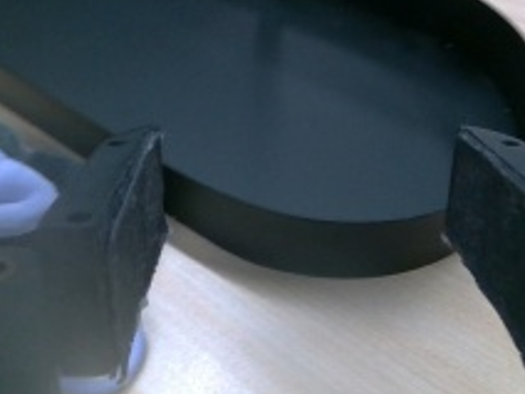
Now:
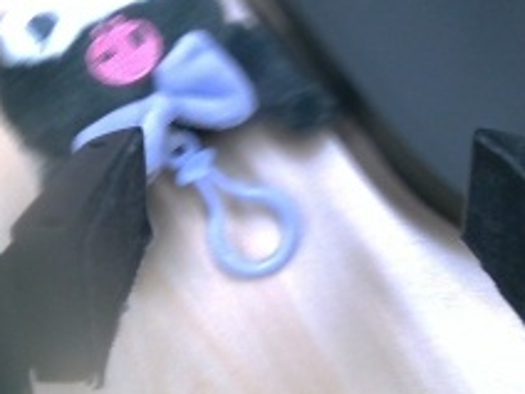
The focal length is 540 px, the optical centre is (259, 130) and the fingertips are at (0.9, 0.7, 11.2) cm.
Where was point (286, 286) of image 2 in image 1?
[142, 391]
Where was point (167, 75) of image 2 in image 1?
out of view
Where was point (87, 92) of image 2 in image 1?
out of view
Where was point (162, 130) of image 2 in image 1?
out of view
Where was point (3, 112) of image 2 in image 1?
out of view
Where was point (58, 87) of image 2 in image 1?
out of view
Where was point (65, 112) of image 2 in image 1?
out of view
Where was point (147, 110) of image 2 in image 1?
out of view
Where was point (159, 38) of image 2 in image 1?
out of view
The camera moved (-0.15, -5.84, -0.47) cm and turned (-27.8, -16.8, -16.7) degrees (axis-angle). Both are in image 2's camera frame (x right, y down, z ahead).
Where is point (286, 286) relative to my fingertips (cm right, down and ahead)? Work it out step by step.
In image 1: (142, 391)
Lens distortion: small
Without the rotation = (142, 391) rotated by (27.8, 16.8, 16.7) degrees = (281, 93)
Shift in y = 93 − 286 = -193 px
Pixels from centre = 93 − 130 = -37 px
Depth = (focal length × move down − pixels from centre × move ahead) ÷ shift = (540 × (-5.84) − (-37) × (-0.47)) ÷ (-193) = (-3153.6 − 17.39) ÷ (-193) = -3170.99 ÷ (-193) = 16.4 cm
Right of the camera = (x − centre x) × depth ÷ focal length = (286 − 259) × 16.4 ÷ 540 = 0.8 cm
Down from the camera = (y − centre y) × depth ÷ focal length = (286 − 130) × 16.4 ÷ 540 = 4.7 cm
Offset = (right, down, depth) − fingertips = (0.8, 4.7, 16.4) − (0.9, 0.7, 11.2) = (-0.1, 4.0, 5.2) cm
Would closing now pinch that exact spot? no
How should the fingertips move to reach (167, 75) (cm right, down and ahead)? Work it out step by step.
In image 1: out of view, so can't triangulate
Depth ≈ 15.2 cm
Right of the camera = (x − centre x) × depth ÷ focal length = (167 − 259) × 15.2 ÷ 540 = -2.6 cm
Down from the camera = (y − centre y) × depth ÷ focal length = (75 − 130) × 15.2 ÷ 540 = -1.5 cm
Offset = (right, down, depth) − fingertips = (-2.6, -1.5, 15.2) − (0.9, 0.7, 11.2) = (-3.5, -2.2, 4.0) cm
Would closing now pinch that exact spot? no
